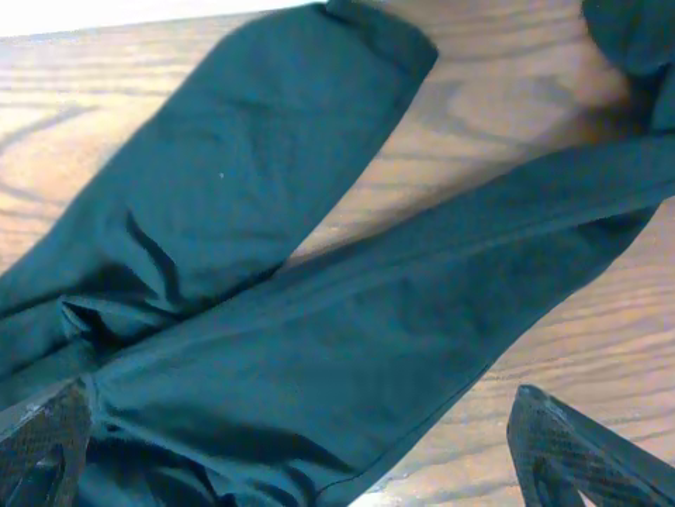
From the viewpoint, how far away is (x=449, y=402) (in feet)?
0.991

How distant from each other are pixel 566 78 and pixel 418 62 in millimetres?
97

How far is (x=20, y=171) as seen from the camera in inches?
12.74

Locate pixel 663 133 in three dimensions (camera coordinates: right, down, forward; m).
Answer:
(0.194, -0.072, 0.288)

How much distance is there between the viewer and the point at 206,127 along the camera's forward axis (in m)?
0.318

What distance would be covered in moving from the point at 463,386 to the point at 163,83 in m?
0.295

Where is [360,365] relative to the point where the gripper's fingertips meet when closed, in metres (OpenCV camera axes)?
(0.023, 0.040, 0.211)

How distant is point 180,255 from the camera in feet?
1.034

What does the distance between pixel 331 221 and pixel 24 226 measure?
23.0cm

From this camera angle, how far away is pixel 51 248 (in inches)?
12.53

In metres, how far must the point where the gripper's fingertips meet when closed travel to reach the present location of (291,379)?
0.220

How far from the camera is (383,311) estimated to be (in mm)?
308

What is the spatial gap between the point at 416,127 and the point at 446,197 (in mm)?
52

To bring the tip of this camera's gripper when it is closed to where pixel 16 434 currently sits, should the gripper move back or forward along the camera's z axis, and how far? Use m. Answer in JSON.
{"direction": "back", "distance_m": 0.027}

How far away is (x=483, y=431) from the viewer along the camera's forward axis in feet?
0.989

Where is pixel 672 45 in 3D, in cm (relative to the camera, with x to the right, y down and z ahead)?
(19.2, -11.9, 27.6)

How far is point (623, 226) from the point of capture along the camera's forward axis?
29.3 centimetres

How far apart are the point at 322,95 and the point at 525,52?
0.138 m

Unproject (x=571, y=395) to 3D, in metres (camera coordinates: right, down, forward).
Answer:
(0.147, 0.090, 0.301)

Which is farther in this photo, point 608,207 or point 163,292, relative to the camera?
point 163,292

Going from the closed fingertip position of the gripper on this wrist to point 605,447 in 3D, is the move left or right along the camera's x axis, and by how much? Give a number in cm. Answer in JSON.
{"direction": "right", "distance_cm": 4.8}

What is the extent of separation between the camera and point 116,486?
11.05 inches

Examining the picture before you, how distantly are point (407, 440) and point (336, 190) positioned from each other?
0.171 metres

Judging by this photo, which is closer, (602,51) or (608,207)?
(608,207)
